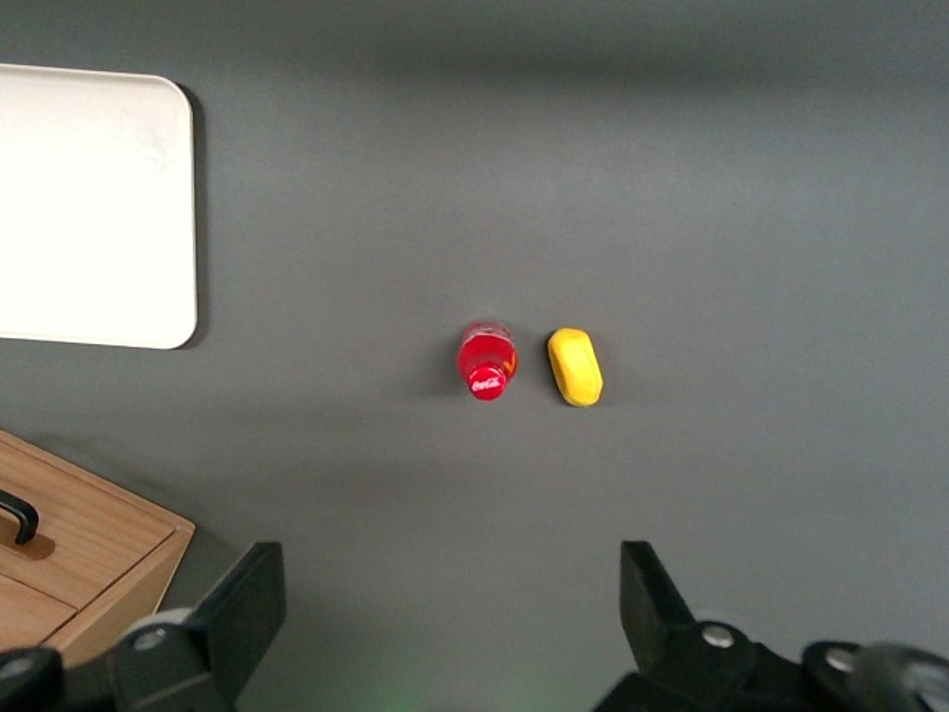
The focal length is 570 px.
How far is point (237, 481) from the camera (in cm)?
62.8
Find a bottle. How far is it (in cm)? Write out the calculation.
Position in the image: (485, 355)
Opposite edges: (457, 360), (516, 360)
Size in pixels = 516 - 457 = 59 px
Actual size ≈ 5.0 cm
Distance from the camera = focal length · actual size / size in pixels = 570 · 5.0 / 59 = 48.3 cm
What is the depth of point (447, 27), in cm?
54.2
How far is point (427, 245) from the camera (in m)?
0.58
